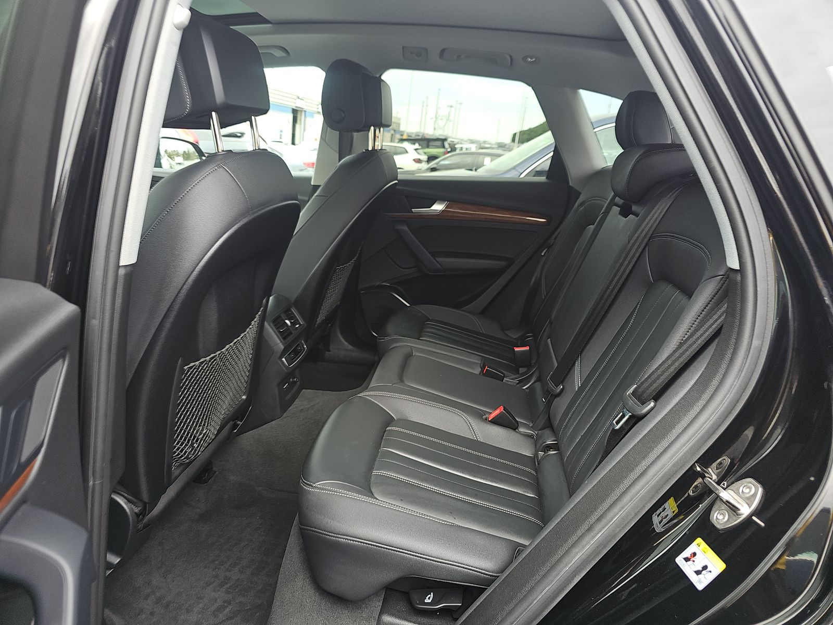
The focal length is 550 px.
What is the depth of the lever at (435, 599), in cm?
103.8
